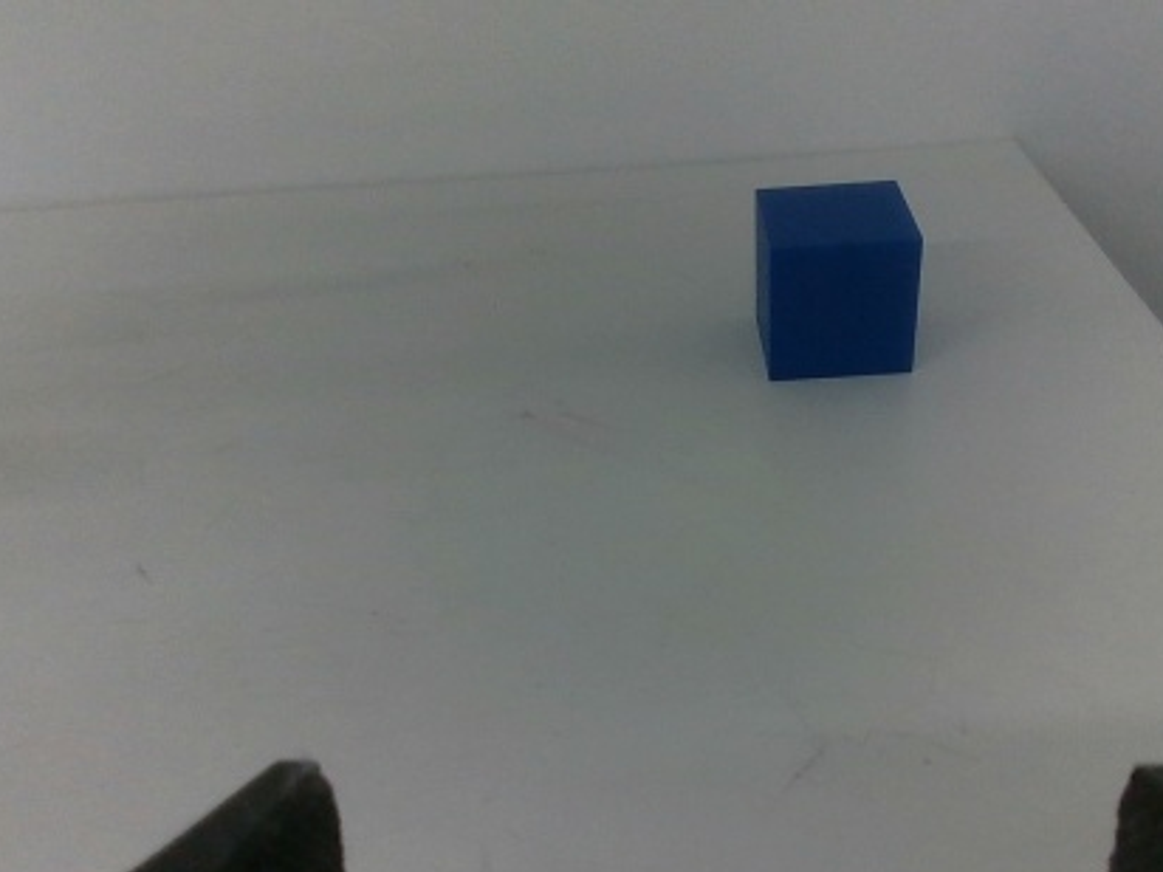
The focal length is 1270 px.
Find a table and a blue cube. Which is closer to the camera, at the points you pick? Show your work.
Table: pixel (464, 565), depth ~ 37.4 cm
Blue cube: pixel (839, 277), depth ~ 42.6 cm
Comparison: 37.4 < 42.6
Answer: table
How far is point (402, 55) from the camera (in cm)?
59.4
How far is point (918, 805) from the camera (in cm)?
29.0
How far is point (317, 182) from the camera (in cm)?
62.8
